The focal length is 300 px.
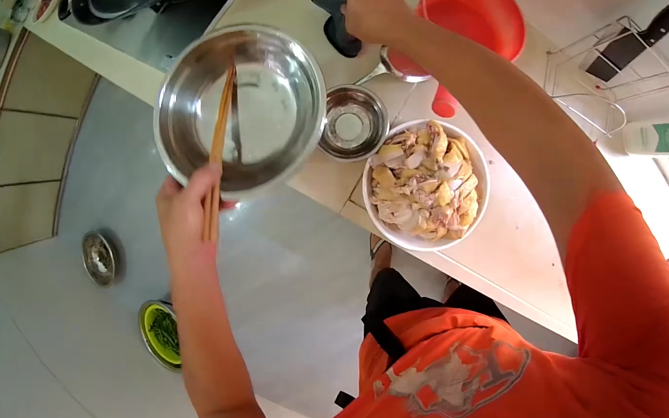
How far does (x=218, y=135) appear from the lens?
1.101 ft

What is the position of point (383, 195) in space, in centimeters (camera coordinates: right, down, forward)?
(8.0, -2.2, 48.2)

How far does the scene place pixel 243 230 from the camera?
4.537 ft

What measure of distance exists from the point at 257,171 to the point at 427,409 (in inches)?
14.05

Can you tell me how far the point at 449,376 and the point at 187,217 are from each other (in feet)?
1.111

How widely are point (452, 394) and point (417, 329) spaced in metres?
0.204

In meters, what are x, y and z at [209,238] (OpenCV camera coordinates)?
(-0.140, 0.032, 0.310)

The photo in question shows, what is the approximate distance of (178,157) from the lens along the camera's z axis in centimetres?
32.9

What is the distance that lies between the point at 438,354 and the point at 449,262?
0.773 ft

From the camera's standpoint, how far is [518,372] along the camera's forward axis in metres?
0.207

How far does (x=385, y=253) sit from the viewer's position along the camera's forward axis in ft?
4.213

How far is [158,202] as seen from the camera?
30.9 centimetres

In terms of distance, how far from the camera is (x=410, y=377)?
0.310 meters

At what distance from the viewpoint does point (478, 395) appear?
0.212m

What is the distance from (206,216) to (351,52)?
1.266ft

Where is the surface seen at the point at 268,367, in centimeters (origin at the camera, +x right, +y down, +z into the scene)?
(-41.0, 93.5, 155.7)

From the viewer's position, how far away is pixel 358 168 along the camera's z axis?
0.524 meters
